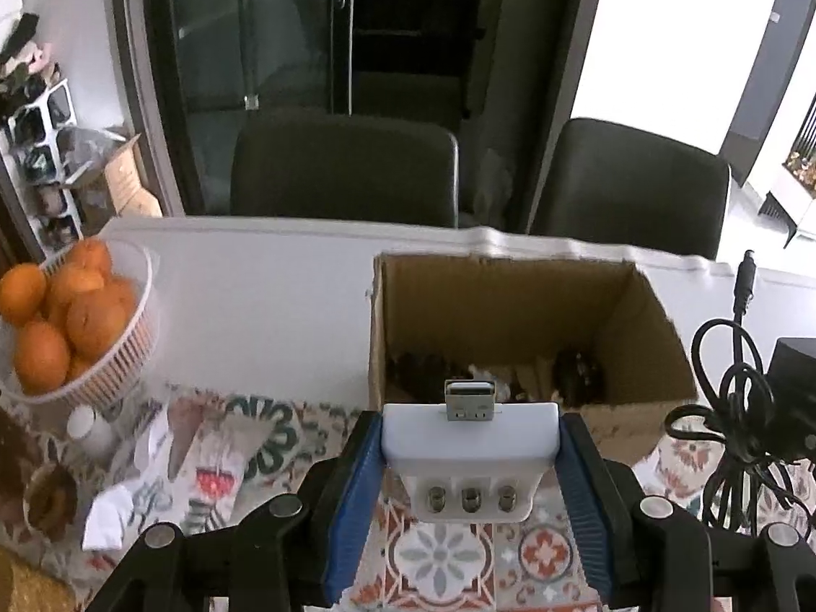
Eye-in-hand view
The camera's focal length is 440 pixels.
(1) The brown cardboard box at (501, 315) or the white battery charger at (468, 458): which one is nearer the camera? Tell me briefly.
Solution: The white battery charger is closest.
(2) Could you tell me how far apart the brown cardboard box at (501, 315) and the white battery charger at (468, 458) really are, in inches? Tell me briefly.
Solution: I'd say 12.4 inches.
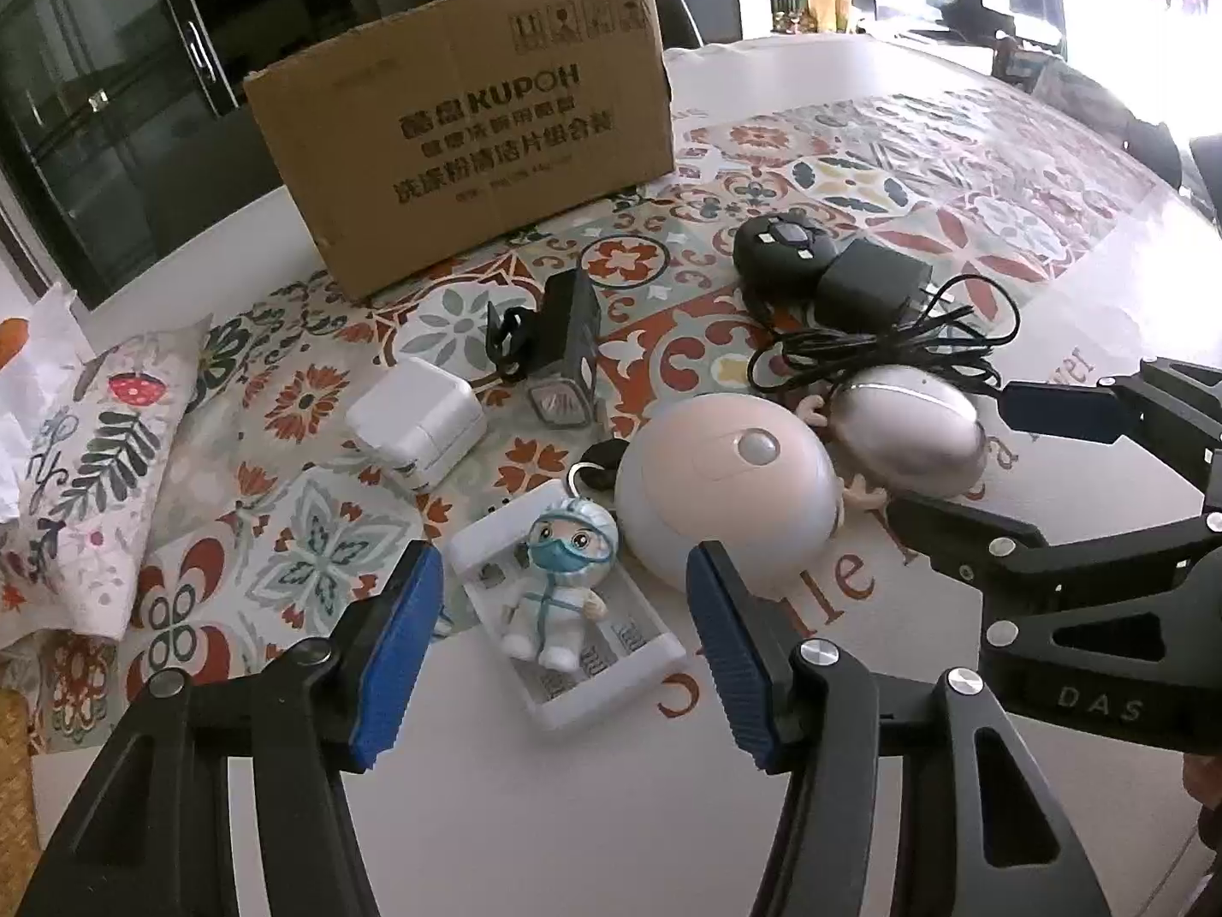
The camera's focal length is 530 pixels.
(3) The cardboard box at (437, 128) or the masked figurine at (570, 545): which one is nearer the camera? Tell me briefly.
Solution: The masked figurine is closest.
(4) Could you tell me how far apart the masked figurine at (570, 545) and the cardboard box at (437, 128) really are, in inches? Tell me briefly.
Solution: I'd say 8.8 inches.
